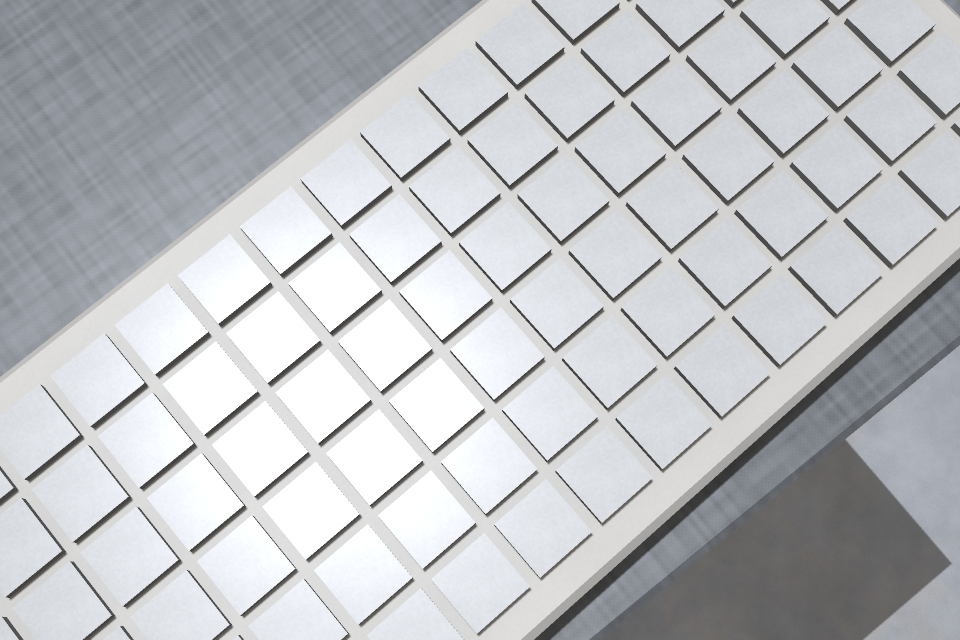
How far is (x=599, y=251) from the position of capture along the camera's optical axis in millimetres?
304

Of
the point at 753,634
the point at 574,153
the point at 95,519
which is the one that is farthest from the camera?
the point at 753,634

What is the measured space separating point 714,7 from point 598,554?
141mm

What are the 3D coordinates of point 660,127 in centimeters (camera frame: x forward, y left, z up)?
(31.2, -4.5, 4.8)

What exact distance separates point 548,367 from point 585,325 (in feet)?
0.045

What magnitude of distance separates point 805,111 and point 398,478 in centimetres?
13.6

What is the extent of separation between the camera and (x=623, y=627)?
0.899 m

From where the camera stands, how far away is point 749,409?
0.977ft

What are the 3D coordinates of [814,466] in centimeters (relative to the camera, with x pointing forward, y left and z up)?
(92.7, -24.8, -10.9)

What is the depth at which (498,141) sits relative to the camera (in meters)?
0.311

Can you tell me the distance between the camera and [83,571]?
28.9 centimetres

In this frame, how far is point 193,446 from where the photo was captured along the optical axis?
295 mm

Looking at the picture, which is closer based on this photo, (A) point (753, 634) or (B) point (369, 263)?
(B) point (369, 263)

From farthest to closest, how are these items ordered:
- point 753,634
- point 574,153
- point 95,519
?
point 753,634
point 574,153
point 95,519

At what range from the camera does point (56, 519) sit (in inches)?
11.36

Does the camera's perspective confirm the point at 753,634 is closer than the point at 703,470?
No

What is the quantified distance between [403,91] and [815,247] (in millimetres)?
110

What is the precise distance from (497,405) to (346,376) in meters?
0.037

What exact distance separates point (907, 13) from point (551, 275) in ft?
0.378

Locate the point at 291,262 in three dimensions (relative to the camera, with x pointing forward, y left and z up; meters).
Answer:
(0.303, 0.046, 0.014)

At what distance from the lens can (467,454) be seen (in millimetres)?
292

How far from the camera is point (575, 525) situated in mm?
288
